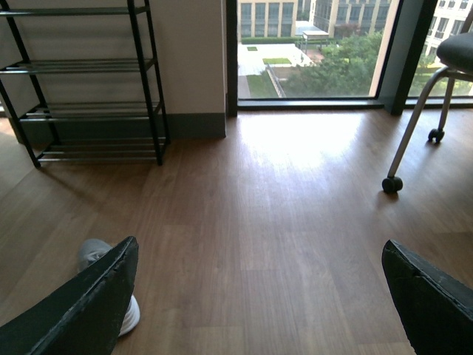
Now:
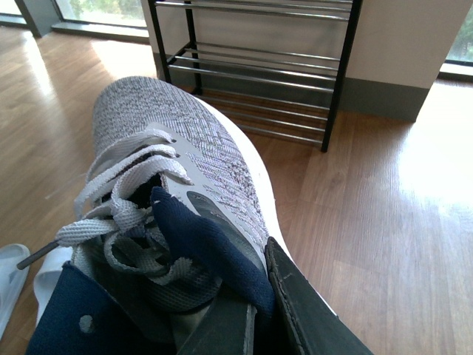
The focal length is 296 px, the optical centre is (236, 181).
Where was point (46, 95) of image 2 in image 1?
out of view
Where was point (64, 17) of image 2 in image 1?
out of view
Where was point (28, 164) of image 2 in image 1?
out of view
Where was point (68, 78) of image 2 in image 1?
out of view
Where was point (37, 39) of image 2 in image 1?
out of view
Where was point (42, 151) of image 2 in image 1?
out of view
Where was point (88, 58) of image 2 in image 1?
out of view
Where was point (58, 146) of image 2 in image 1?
out of view
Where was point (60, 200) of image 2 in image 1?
out of view
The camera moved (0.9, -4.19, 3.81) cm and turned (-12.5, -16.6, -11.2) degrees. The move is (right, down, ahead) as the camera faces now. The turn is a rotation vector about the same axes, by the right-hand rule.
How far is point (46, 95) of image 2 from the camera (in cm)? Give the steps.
Match in image 1: out of view, so can't triangulate
Depth by eye ≈ 123.3 cm
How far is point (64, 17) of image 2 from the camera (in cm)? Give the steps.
Match in image 1: out of view, so can't triangulate
Depth by eye ≈ 171.5 cm
